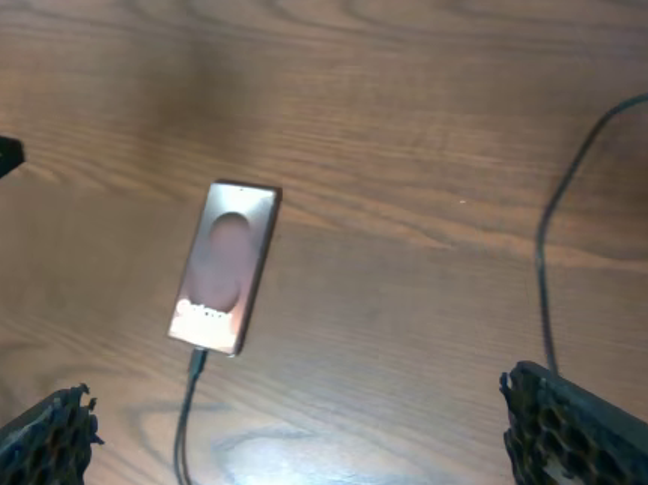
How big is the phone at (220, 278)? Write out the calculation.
Physical span ≈ 16.2 cm
Edges: (202, 347), (247, 185)
Span in pixels = √((247 - 202)² + (347 - 185)²) = 168 px
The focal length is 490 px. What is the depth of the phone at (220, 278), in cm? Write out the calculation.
Distance from the camera = focal length · physical span / span in pixels = 490 · 16.2 / 168 = 47.2 cm
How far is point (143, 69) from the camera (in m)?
0.578
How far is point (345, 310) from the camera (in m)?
0.432
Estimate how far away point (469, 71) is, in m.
0.453
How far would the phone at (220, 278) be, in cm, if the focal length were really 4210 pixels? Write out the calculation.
Distance from the camera = focal length · physical span / span in pixels = 4210 · 16.2 / 168 = 406.0 cm
